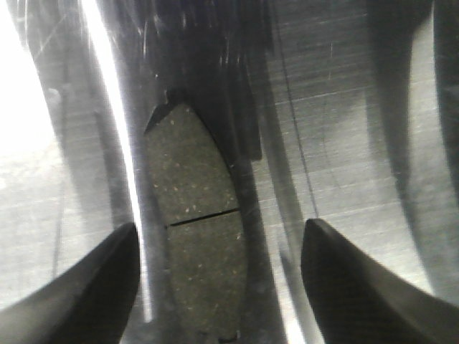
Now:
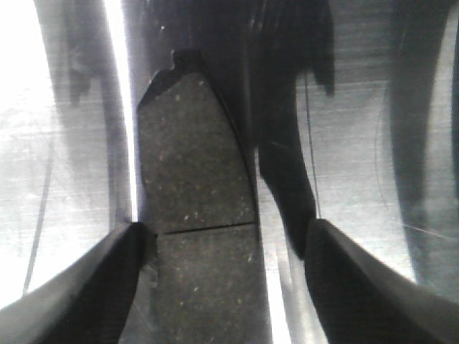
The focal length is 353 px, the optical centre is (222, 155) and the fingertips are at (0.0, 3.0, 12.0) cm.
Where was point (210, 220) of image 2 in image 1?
[205, 210]
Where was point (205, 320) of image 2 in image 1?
[210, 291]
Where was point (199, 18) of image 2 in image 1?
[183, 66]
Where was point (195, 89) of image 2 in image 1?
[184, 115]
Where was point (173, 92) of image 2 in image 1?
[168, 119]
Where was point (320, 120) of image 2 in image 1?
[304, 125]
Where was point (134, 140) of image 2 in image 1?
[133, 160]
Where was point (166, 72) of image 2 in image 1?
[162, 105]
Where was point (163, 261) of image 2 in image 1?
[173, 246]
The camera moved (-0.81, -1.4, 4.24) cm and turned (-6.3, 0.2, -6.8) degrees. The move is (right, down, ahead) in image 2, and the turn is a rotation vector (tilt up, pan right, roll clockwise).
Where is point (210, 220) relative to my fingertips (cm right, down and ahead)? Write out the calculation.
In image 1: (205, 210)
Lens distortion: small
With the camera's turn undone = (205, 210) rotated by (6.3, -0.2, 6.8) degrees = (200, 168)
Shift in y = 168 − 220 = -52 px
Pixels from centre = 168 − 155 = 13 px
Depth = (focal length × move down − pixels from centre × move ahead) / shift = (353 × (-1.4) − 13 × 4.24) / (-52) = (-494.2 − 55.12) / (-52) = -549.32 / (-52) = 10.6 cm
Right of the camera = (x − centre x) × depth / focal length = (210 − 222) × 10.6 / 353 = -0.4 cm
Down from the camera = (y − centre y) × depth / focal length = (220 − 155) × 10.6 / 353 = 2.0 cm
Offset = (right, down, depth) − fingertips = (-0.4, 2.0, 10.6) − (0.0, 3.0, 12.0) = (-0.4, -1.0, -1.4) cm
Is that point where the fingertips would close? maybe
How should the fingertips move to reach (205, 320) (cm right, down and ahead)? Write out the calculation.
In image 1: (210, 291)
Lens distortion: small
With the camera's turn undone = (210, 291) rotated by (6.3, -0.2, 6.8) degrees = (196, 246)
Shift in y = 246 − 320 = -74 px
Pixels from centre = 246 − 155 = 91 px
Depth = (focal length × move down − pixels from centre × move ahead) / shift = (353 × (-1.4) − 91 × 4.24) / (-74) = (-494.2 − 385.84) / (-74) = -880.04 / (-74) = 11.9 cm
Right of the camera = (x − centre x) × depth / focal length = (205 − 222) × 11.9 / 353 = -0.6 cm
Down from the camera = (y − centre y) × depth / focal length = (320 − 155) × 11.9 / 353 = 5.6 cm
Offset = (right, down, depth) − fingertips = (-0.6, 5.6, 11.9) − (0.0, 3.0, 12.0) = (-0.6, 2.6, -0.1) cm
Is that point where the fingertips would close? no
